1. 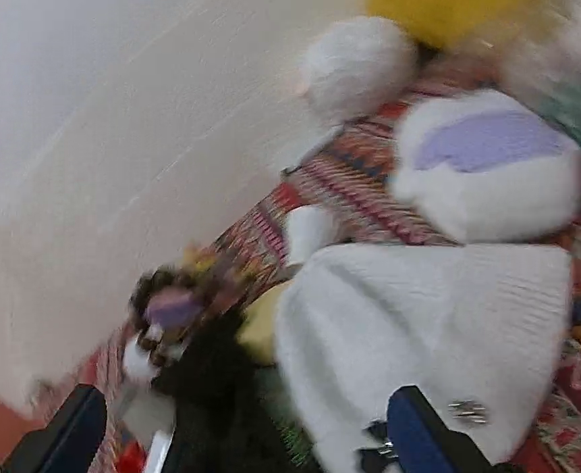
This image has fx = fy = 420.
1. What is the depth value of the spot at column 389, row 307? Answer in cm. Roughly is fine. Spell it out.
Twenty-six centimetres
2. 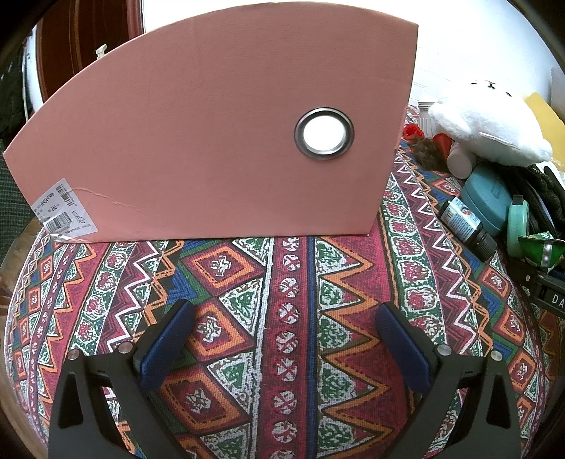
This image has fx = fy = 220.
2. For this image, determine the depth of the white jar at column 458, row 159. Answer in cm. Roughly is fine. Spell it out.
Nineteen centimetres
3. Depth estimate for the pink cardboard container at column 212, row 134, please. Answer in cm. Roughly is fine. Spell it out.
Nine centimetres
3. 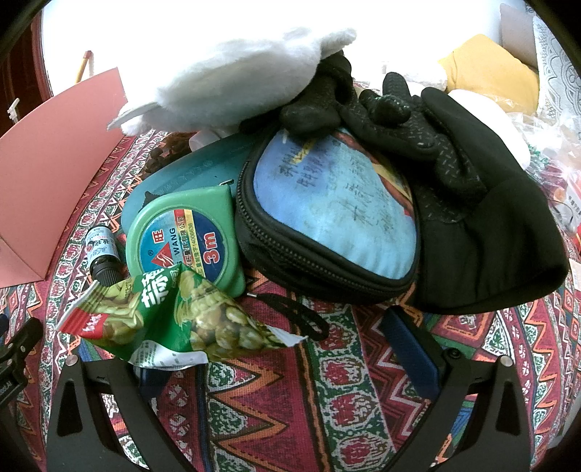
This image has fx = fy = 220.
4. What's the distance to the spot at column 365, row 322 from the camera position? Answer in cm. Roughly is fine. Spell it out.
Eleven centimetres
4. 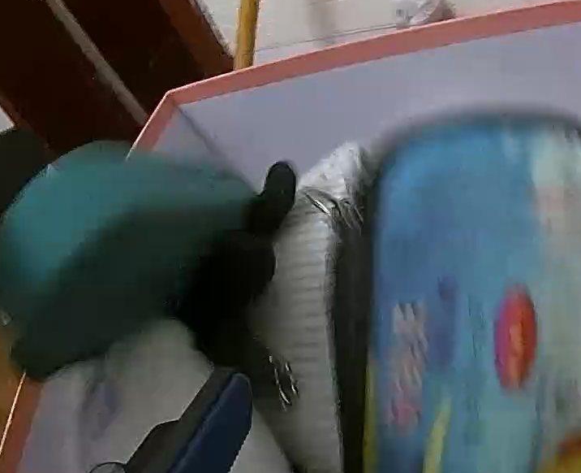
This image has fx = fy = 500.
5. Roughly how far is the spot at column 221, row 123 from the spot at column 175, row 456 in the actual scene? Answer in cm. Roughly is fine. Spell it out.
Thirty-one centimetres
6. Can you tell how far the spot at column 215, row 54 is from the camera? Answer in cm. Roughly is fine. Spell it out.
Seventy-seven centimetres
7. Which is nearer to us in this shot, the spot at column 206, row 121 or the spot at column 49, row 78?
The spot at column 206, row 121
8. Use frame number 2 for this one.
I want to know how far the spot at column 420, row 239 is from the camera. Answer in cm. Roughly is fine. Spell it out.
Fifteen centimetres
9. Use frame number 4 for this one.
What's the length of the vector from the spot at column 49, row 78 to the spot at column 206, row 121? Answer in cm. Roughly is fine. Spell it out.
One hundred twenty-six centimetres
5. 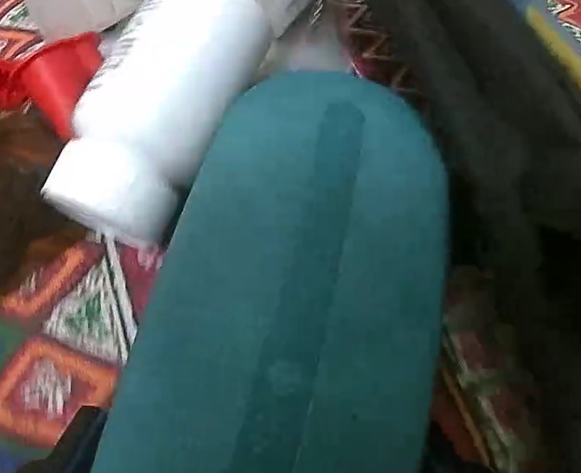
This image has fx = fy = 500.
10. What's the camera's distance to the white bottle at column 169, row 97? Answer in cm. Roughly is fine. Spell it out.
Twelve centimetres
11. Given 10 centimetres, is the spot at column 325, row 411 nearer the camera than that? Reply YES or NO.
YES
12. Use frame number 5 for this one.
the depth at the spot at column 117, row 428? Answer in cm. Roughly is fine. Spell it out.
Eight centimetres
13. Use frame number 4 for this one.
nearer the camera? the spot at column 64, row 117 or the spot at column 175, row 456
The spot at column 175, row 456
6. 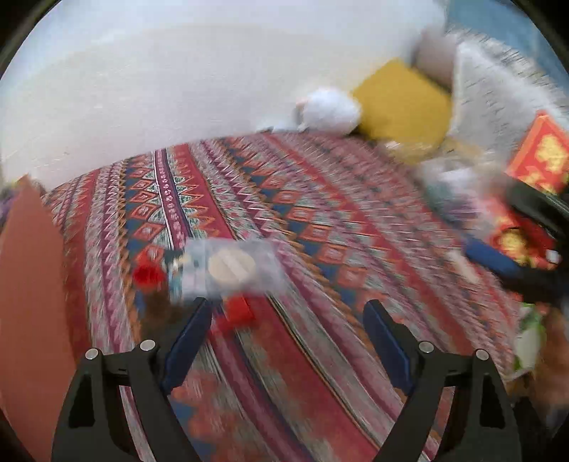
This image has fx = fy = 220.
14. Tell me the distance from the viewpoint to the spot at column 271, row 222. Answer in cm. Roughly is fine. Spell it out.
Thirty-one centimetres
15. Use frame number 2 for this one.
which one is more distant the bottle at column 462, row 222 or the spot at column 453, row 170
The spot at column 453, row 170
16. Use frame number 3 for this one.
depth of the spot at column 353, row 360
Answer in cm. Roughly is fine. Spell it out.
Ten centimetres
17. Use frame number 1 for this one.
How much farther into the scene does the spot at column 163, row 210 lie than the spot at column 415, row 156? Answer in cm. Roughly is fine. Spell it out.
Thirty-two centimetres
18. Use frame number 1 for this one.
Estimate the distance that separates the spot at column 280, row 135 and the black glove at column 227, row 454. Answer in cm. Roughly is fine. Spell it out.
Fifty centimetres
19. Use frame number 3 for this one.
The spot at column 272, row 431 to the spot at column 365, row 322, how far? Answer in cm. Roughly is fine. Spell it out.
Eight centimetres
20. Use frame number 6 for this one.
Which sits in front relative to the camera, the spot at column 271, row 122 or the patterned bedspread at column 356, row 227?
The patterned bedspread at column 356, row 227
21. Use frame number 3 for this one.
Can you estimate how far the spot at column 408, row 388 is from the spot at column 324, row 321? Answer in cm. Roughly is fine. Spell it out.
Six centimetres
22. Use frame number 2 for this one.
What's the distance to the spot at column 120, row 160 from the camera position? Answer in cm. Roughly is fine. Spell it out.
Ten centimetres
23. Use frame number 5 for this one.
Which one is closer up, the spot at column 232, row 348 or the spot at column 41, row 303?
The spot at column 232, row 348
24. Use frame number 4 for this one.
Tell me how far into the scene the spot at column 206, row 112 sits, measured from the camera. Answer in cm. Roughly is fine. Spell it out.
Thirty-seven centimetres
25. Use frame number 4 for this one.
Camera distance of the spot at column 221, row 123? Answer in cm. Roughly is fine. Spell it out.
Thirty-seven centimetres
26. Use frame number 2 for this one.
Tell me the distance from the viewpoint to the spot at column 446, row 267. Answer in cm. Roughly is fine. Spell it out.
Thirteen centimetres
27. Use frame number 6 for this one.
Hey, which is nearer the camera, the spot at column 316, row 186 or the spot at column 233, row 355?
The spot at column 233, row 355
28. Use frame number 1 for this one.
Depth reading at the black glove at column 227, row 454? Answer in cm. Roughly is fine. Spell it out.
Twenty-four centimetres
